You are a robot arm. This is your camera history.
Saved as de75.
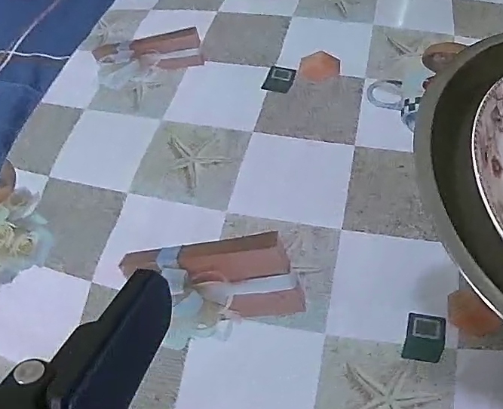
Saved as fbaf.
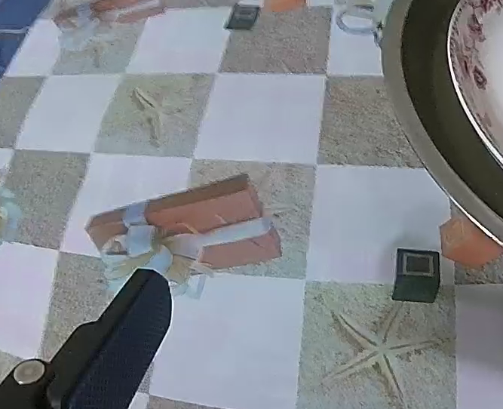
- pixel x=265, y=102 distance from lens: 0.255 meters
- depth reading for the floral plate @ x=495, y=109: 0.182 meters
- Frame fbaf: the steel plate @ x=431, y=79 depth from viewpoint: 0.174 meters
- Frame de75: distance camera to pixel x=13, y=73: 0.369 meters
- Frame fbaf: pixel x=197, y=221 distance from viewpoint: 0.229 meters
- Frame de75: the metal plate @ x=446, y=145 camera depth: 0.205 meters
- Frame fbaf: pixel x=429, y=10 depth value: 0.193 meters
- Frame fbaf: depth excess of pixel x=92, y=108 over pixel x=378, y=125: 0.046 meters
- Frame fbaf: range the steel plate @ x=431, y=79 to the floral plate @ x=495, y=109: 0.038 meters
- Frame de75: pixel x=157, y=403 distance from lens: 0.215 meters
